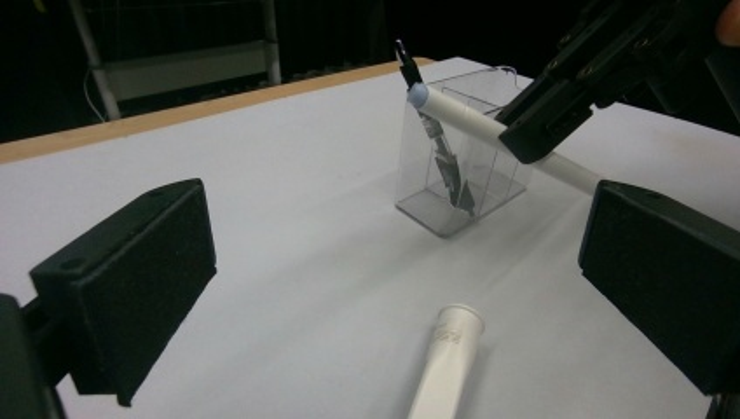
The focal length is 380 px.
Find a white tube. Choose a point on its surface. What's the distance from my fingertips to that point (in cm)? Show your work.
Where the fingertips would meet: pixel (386, 193), depth ≈ 10.8 cm
White tube: pixel (458, 330), depth ≈ 20.2 cm
Forward = object depth − fingertip depth = 20.2 − 10.8 = 9.4 cm
Right of the fingertips ≈ 4.2 cm
Down from the fingertips ≈ 6.9 cm
Total distance = √(forward² + right² + down²) = √(9.4² + 4.2² + 6.9²) = 12.4 cm
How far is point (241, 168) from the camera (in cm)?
37.0
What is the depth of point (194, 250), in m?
0.081
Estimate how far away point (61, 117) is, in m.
1.481
